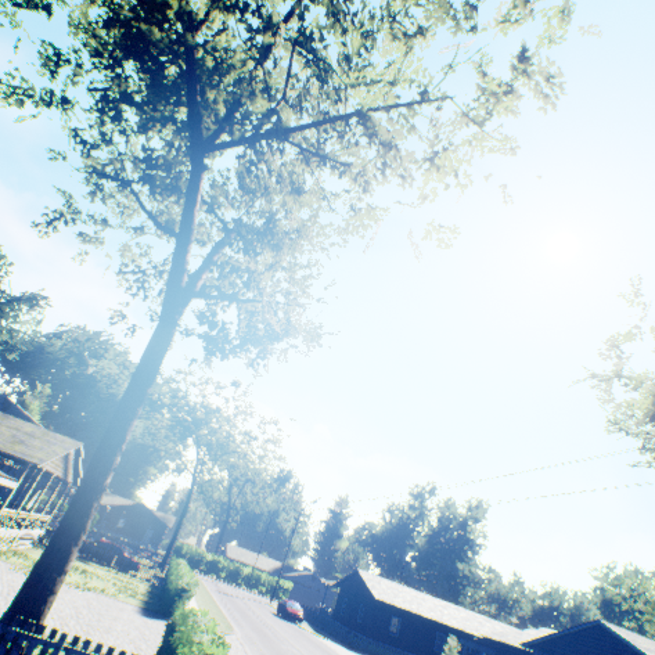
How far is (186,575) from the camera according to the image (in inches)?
924

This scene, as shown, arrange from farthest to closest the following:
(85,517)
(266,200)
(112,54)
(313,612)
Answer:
1. (313,612)
2. (266,200)
3. (112,54)
4. (85,517)

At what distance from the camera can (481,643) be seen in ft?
120

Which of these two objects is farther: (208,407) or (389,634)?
(208,407)

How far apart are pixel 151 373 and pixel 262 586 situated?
6878 centimetres

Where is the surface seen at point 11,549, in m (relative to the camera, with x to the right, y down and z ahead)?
(-18.09, 12.72, 24.15)

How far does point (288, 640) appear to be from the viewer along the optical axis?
1106 inches

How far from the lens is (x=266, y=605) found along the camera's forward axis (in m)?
49.3

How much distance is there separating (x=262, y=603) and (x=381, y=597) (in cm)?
1798

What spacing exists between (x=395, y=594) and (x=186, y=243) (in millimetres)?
44381

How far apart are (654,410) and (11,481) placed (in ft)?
98.7

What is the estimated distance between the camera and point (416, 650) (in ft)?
134

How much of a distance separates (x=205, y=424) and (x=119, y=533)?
1519 inches

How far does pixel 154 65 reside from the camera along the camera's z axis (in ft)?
41.8

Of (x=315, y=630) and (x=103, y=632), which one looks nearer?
(x=103, y=632)

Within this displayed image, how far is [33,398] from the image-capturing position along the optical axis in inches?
2853

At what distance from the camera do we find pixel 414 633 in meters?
41.4

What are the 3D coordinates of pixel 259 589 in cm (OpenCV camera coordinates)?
(-1101, 4223, 6833)

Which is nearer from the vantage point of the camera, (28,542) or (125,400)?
(125,400)

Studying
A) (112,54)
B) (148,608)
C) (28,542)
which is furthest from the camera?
(28,542)

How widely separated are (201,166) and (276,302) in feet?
16.0

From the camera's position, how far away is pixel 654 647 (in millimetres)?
21837

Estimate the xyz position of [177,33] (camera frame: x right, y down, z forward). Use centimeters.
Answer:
(-376, -728, 1151)
